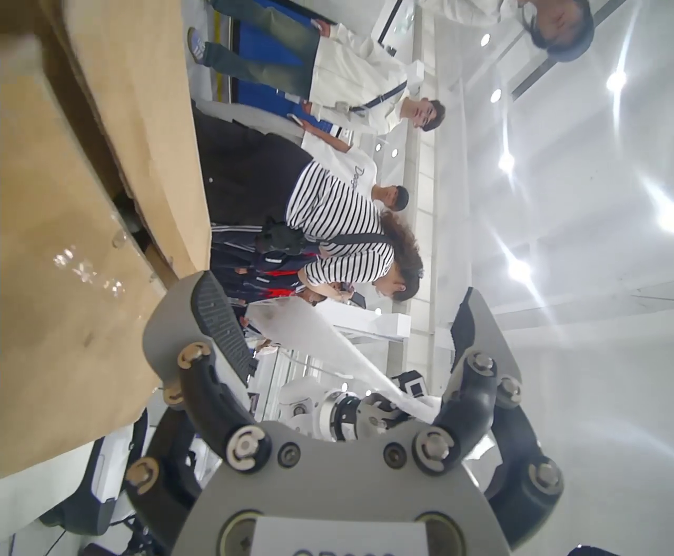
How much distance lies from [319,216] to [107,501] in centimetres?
185.1

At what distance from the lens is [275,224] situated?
86.6cm

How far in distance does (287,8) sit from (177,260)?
2.346 m

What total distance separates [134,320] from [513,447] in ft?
0.678

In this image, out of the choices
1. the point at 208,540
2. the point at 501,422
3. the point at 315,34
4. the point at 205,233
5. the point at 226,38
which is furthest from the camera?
the point at 226,38

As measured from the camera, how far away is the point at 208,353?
0.257 feet

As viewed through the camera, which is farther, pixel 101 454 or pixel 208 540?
pixel 101 454

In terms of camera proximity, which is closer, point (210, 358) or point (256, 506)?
point (256, 506)

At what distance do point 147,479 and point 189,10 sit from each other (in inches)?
84.88

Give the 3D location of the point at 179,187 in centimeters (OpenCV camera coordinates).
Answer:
(-11.2, -6.2, 16.7)

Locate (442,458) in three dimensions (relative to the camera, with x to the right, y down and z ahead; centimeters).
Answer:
(2.3, 4.2, 5.7)

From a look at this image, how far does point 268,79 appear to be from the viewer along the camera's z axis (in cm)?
159.3

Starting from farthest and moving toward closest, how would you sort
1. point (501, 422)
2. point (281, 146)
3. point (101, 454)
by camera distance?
point (101, 454), point (281, 146), point (501, 422)

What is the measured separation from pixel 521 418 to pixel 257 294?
260.2cm

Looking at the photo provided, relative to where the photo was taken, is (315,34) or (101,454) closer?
(101,454)

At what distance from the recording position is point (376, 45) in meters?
1.605

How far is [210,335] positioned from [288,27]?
2.071 meters

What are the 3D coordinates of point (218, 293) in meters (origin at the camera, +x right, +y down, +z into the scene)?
(-0.054, 0.007, 0.108)

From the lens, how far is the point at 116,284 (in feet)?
0.403

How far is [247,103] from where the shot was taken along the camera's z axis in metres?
2.280

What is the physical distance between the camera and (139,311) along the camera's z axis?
16.2 cm

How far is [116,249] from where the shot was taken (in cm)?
11.1

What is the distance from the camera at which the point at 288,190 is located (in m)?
0.788
